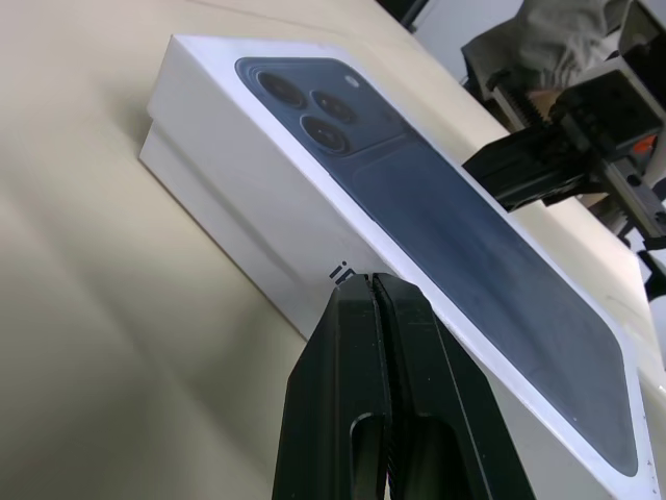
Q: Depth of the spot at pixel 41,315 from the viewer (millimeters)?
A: Around 90 millimeters.
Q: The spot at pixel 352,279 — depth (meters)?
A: 0.093 meters.
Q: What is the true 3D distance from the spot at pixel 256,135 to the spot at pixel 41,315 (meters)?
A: I'd say 0.064 meters.
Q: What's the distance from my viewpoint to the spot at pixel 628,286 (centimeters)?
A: It's about 46.1 centimeters away.
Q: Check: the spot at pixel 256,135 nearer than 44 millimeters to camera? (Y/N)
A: N
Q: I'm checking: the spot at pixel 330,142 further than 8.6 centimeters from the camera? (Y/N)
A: Y
